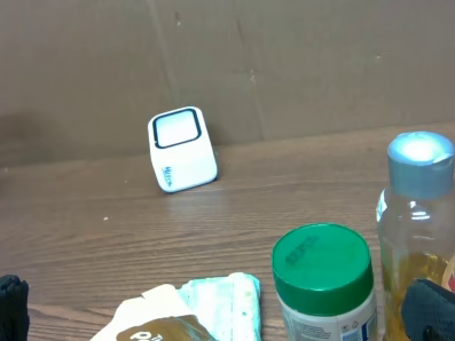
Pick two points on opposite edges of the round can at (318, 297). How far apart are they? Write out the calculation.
Real span ≈ 5.9 cm
Opposite edges: (281, 302), (374, 290)
Span in the image = sqrt((374 - 281)^2 + (302 - 290)^2) = 94 px
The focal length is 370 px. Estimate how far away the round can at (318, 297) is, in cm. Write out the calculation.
Depth = focal length * real span / span in the image = 370 * 5.9 / 94 = 23.2 cm
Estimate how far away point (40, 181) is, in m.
0.731
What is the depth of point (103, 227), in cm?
51.0
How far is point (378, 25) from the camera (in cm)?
51.6
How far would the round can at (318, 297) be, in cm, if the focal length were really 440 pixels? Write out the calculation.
Depth = focal length * real span / span in the image = 440 * 5.9 / 94 = 27.6 cm
